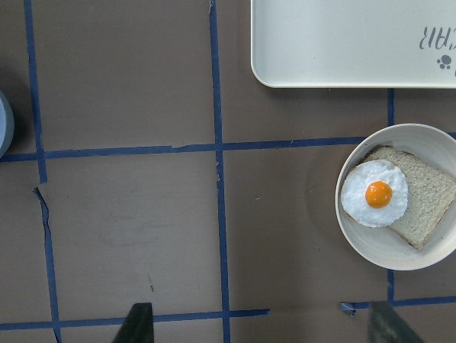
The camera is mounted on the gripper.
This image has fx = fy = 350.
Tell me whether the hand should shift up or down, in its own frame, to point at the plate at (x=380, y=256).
The gripper should go down.
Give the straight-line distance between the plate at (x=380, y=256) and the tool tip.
Around 38.5 centimeters, I'd say.
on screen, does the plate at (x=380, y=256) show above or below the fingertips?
The plate at (x=380, y=256) appears above the fingertips in the image.
